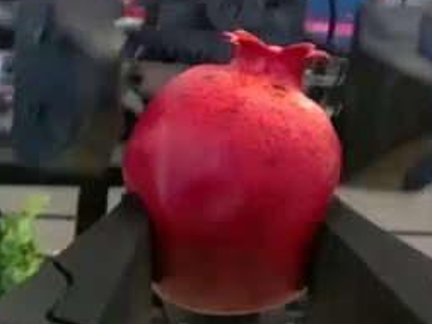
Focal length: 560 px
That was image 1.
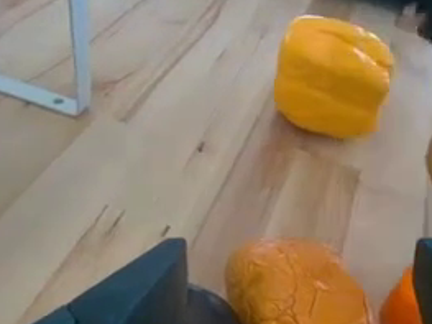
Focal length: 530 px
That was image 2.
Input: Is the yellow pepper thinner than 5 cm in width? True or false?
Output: false
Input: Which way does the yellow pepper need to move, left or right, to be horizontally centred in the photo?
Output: left
